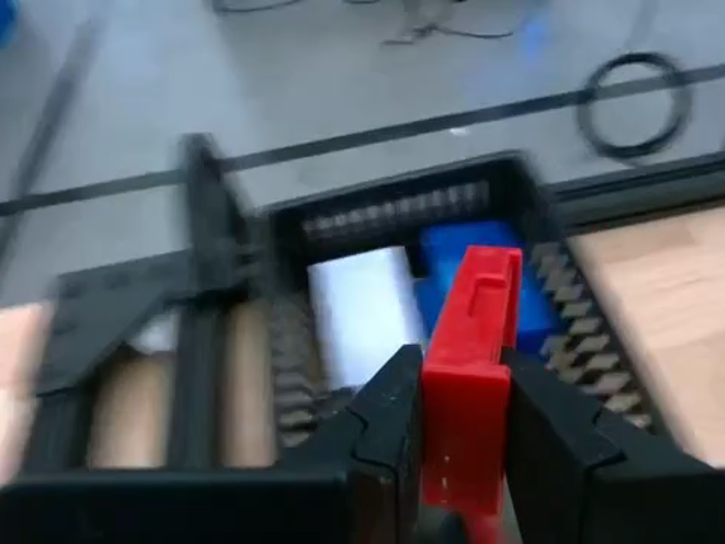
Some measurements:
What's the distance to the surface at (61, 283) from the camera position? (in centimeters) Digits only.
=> 23.2
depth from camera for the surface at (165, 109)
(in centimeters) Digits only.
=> 183.7
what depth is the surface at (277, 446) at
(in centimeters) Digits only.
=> 14.8
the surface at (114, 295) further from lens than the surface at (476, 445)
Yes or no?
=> yes
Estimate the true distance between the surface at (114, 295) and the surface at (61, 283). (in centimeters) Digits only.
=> 3.0
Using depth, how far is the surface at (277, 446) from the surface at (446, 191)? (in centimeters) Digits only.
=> 11.4
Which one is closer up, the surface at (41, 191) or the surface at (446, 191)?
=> surface at (446, 191)
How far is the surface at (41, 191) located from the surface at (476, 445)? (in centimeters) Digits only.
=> 191.6
